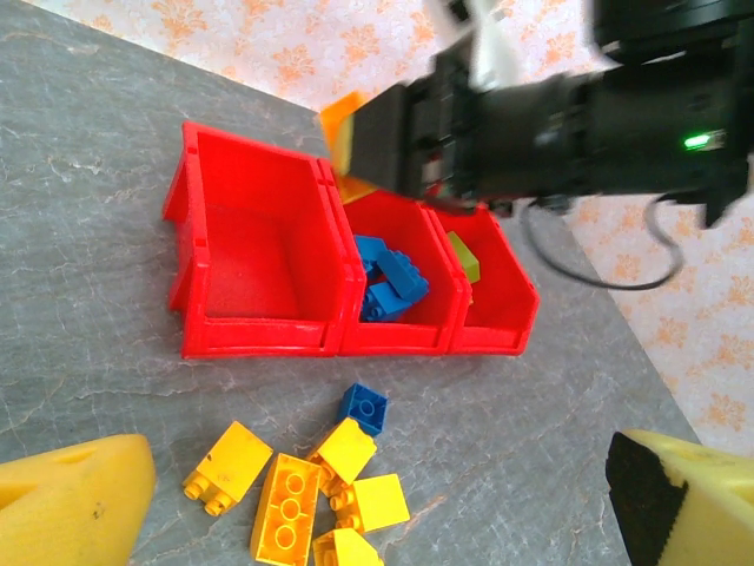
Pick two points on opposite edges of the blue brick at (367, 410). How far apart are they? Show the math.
Real size: about 3.7 cm
Opposite edges: (341, 401), (384, 417)
Size in pixels = sqrt((384 - 341)^2 + (417 - 401)^2) = 46 px
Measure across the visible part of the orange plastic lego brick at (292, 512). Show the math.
Real size: about 3.5 cm
Opposite edges: (259, 506), (313, 516)
Size in pixels = sqrt((313 - 259)^2 + (516 - 506)^2) = 55 px
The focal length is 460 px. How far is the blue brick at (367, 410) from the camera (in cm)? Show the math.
Distance = focal length * real size / size in pixels = 460 * 3.7 / 46 = 37.0 cm
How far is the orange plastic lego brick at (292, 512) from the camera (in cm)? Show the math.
Distance = focal length * real size / size in pixels = 460 * 3.5 / 55 = 29.3 cm
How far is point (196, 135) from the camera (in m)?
0.358
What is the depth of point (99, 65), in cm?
46.3
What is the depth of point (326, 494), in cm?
32.6
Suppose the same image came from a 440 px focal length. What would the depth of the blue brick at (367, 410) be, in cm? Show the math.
Distance = focal length * real size / size in pixels = 440 * 3.7 / 46 = 35.4 cm
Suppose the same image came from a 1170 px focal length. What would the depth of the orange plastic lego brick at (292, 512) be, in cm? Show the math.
Distance = focal length * real size / size in pixels = 1170 * 3.5 / 55 = 74.5 cm
